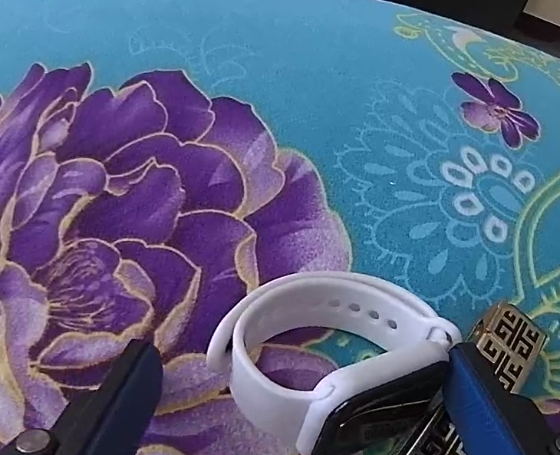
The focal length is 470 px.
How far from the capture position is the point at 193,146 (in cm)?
16.9

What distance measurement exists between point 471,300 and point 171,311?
0.320 ft

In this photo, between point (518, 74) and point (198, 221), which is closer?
point (198, 221)

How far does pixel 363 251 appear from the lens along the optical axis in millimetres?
154

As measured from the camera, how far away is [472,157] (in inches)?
7.19

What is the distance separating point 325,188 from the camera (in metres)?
0.165

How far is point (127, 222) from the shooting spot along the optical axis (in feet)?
0.487

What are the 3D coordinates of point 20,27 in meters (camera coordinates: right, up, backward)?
(-0.134, 0.101, -0.199)

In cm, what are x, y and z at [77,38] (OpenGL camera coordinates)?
(-9.7, 9.0, -19.8)

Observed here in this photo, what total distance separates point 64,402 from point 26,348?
2.0 cm

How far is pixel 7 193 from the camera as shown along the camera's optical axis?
0.479ft

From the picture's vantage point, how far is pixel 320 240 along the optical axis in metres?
0.154

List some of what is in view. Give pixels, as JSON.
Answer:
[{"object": "white smartwatch", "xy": [328, 370]}]

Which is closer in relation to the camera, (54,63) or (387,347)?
(387,347)

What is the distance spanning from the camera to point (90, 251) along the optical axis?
0.141 m

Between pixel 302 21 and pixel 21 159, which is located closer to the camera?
pixel 21 159

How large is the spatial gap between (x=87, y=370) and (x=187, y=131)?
94 millimetres

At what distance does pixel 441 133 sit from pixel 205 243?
0.109 m
